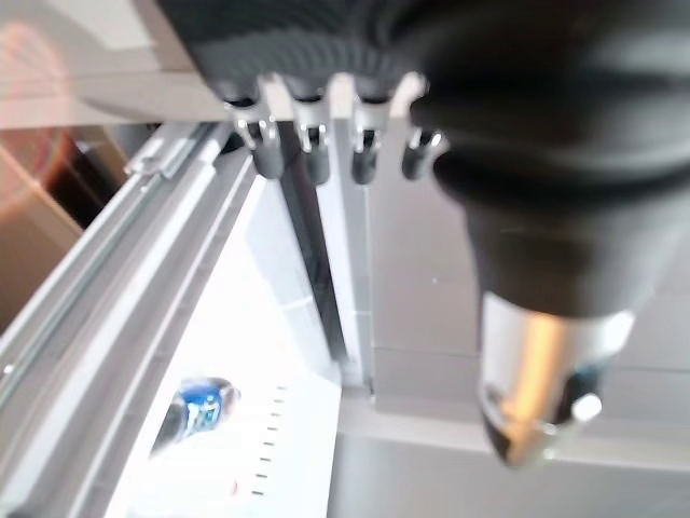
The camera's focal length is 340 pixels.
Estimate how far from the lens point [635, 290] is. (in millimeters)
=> 60
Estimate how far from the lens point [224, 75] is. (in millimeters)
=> 80
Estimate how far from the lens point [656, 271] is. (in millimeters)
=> 61
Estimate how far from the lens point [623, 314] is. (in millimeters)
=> 63
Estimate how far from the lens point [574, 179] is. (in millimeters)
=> 52
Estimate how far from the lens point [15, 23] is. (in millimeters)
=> 202
